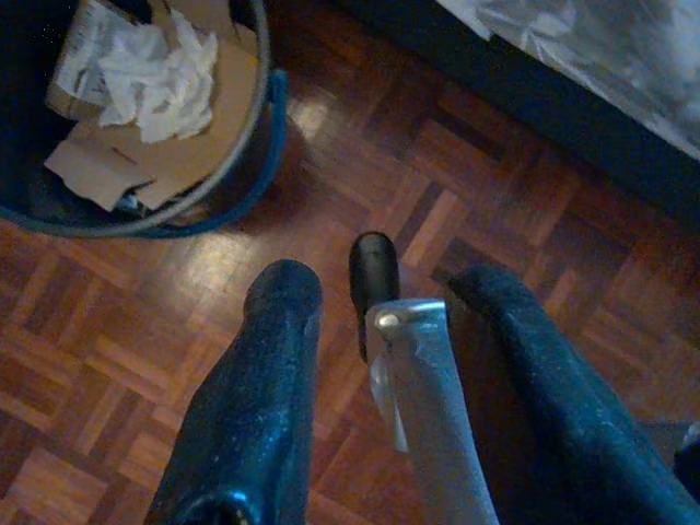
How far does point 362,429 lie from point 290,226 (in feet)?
1.063

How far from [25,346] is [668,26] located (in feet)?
2.791

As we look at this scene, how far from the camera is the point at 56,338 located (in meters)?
0.649

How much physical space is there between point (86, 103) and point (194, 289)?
281 millimetres

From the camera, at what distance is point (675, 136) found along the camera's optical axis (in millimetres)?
474

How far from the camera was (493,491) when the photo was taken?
2.90 inches

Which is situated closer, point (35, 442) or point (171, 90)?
point (171, 90)

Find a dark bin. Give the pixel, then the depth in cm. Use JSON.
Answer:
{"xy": [141, 111], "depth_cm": 47.8}

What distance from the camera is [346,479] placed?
0.680 metres

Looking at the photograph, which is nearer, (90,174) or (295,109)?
(90,174)

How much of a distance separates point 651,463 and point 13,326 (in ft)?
2.628

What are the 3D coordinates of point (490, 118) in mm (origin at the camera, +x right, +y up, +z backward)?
(204, 214, -648)

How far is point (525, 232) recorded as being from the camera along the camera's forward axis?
2.175ft

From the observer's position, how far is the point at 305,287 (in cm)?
8.7

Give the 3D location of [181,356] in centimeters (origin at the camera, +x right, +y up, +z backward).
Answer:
(-25.3, -13.7, -65.3)

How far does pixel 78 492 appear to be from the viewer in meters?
0.665

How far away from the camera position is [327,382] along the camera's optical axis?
2.181ft
